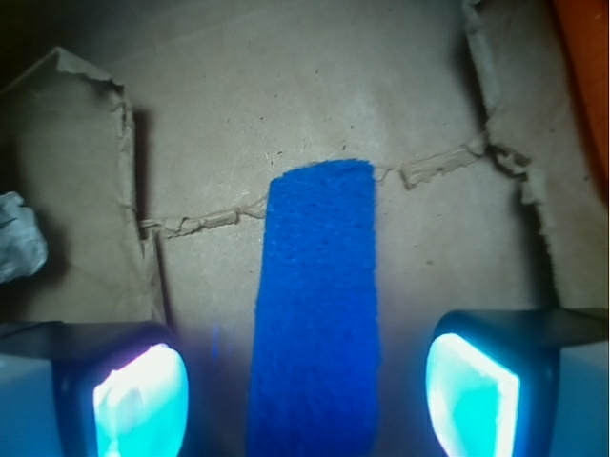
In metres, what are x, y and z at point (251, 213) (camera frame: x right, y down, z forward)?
(-0.011, -0.006, 0.090)

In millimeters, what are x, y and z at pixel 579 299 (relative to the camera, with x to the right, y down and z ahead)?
(75, 17, 75)

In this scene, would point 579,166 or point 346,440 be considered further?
point 579,166

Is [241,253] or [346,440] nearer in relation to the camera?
[346,440]

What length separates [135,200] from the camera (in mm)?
91

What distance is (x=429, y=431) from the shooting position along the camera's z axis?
3.21 inches

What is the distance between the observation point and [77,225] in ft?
0.297

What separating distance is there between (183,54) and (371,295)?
0.300ft

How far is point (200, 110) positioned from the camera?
3.73 inches

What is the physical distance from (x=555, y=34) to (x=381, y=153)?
6.6 cm

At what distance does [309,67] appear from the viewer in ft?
0.310

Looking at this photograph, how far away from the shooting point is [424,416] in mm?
82

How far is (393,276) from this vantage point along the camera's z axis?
0.087 metres

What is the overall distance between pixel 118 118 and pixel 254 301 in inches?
2.58

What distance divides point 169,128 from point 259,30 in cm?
4.2

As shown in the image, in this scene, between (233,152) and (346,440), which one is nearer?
(346,440)

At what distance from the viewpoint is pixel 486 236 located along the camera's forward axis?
86 mm

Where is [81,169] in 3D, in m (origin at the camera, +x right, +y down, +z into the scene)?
(-0.063, -0.019, 0.092)

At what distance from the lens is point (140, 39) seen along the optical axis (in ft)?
0.319

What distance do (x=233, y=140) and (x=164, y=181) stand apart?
2.4cm

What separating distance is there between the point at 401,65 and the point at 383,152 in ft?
0.094
